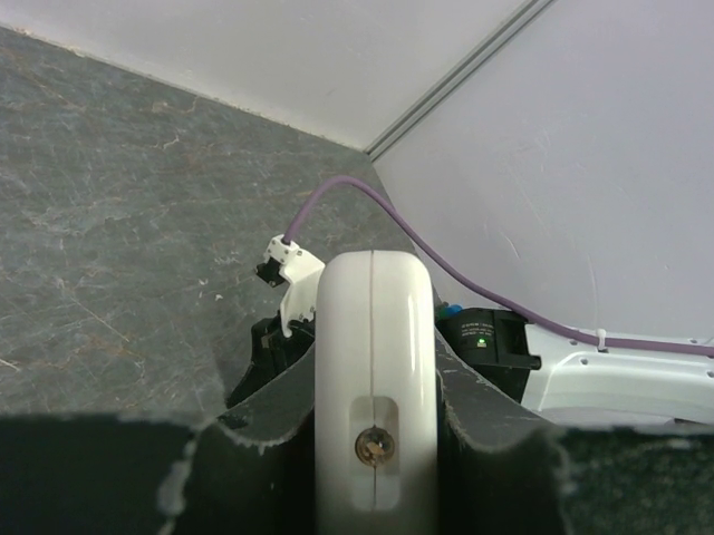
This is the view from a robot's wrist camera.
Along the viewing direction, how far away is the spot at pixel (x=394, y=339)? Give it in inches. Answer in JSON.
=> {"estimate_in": 3.0}
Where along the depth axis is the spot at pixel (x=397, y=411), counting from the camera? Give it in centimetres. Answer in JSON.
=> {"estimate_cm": 7.4}
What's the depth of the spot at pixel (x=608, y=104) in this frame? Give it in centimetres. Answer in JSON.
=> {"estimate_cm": 80.0}
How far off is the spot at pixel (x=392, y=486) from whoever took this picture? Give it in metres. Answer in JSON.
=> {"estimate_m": 0.072}
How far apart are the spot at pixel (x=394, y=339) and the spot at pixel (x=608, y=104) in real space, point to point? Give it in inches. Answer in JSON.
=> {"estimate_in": 35.1}
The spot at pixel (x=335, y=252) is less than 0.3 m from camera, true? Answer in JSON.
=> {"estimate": false}
